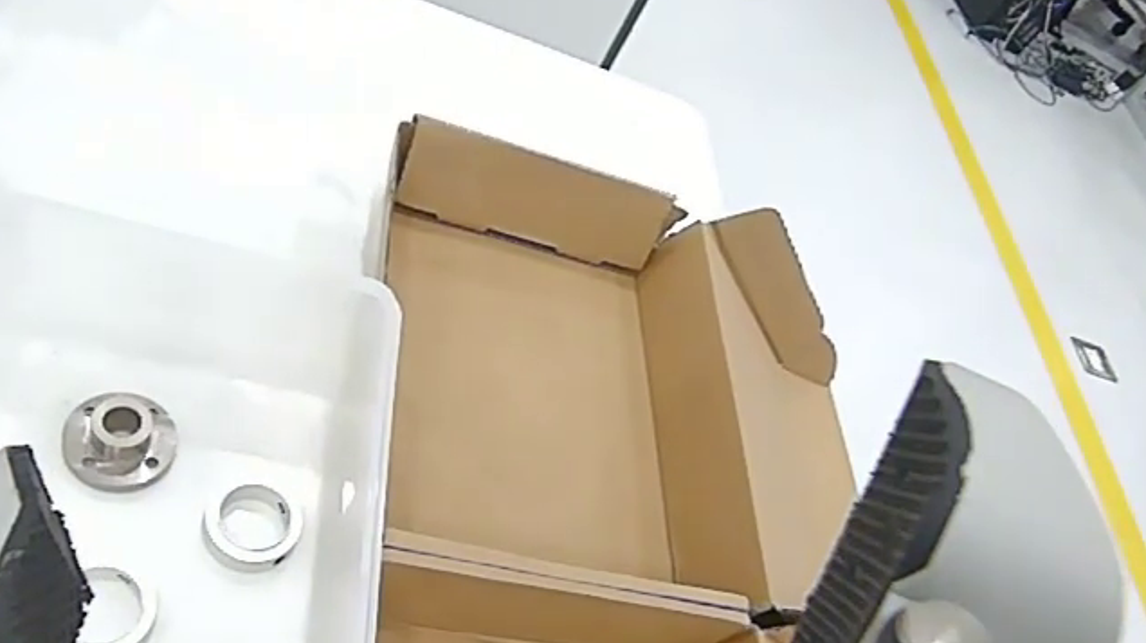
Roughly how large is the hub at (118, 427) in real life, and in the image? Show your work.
Physical size ≈ 5.1 cm
Edges: (118, 393), (118, 492)
Apparent size = 492 - 393 = 99 px
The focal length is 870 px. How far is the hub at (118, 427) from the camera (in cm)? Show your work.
Depth = focal length · physical size / apparent size = 870 · 5.1 / 99 = 44.8 cm
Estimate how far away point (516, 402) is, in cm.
56.5
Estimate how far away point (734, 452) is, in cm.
53.2
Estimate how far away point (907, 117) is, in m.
2.653
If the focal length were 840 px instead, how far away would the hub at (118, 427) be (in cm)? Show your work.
Depth = focal length · physical size / apparent size = 840 · 5.1 / 99 = 43.3 cm
